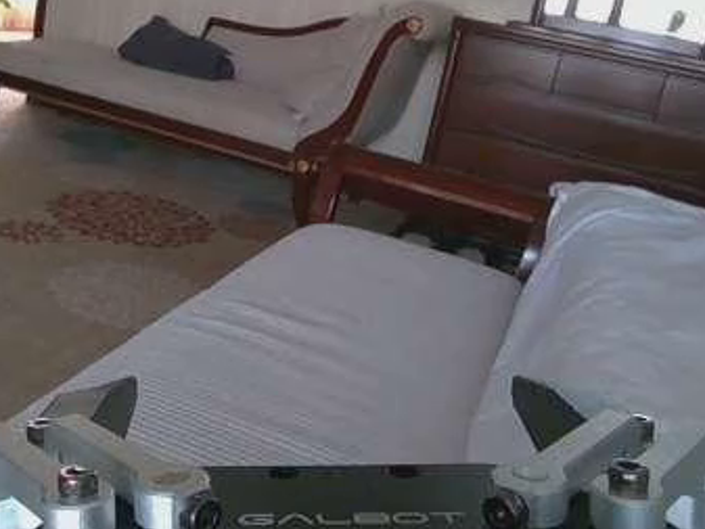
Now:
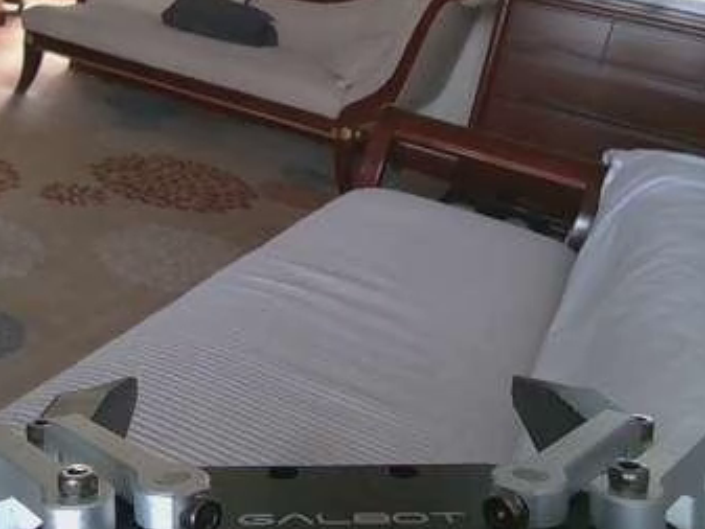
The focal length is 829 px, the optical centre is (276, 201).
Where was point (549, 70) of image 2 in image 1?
[500, 101]
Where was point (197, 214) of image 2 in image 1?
[154, 249]
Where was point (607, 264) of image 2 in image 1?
[550, 299]
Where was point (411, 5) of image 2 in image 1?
[364, 39]
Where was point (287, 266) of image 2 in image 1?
[237, 306]
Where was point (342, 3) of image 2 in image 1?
[297, 37]
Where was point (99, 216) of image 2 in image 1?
[54, 253]
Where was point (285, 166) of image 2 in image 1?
[243, 199]
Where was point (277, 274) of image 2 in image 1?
[226, 315]
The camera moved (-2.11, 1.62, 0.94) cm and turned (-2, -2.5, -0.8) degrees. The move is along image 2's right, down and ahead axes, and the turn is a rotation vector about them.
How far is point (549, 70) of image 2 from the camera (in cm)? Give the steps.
Same point in image 1: (500, 101)
Lens distortion: small
Without the rotation = (500, 101) rotated by (2, 2.5, 0.8) degrees = (542, 73)
Shift in x = 542 - 549 = -7 px, too small to triangulate
Depth ~ 285.7 cm
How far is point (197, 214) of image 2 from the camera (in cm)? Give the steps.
Same point in image 1: (154, 249)
Lens distortion: small
Without the rotation = (154, 249) rotated by (2, 2.5, 0.8) degrees = (190, 218)
Shift in x = 190 - 197 = -7 px, too small to triangulate
Depth ~ 248.0 cm
